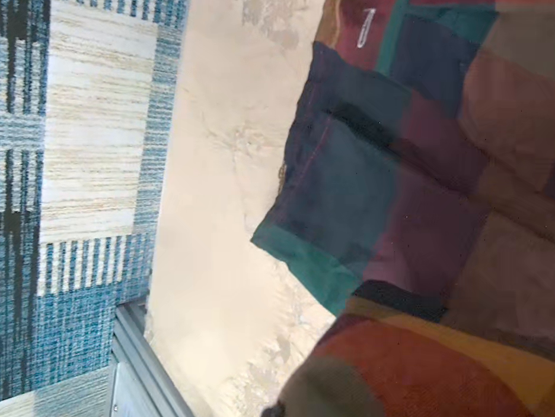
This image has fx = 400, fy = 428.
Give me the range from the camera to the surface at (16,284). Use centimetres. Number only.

47.8

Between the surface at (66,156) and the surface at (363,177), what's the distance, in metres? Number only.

0.362

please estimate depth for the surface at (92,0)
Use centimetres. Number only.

40.6

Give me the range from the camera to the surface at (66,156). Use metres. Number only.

0.453

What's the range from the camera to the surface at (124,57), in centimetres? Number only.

44.9

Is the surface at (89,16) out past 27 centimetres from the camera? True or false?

true

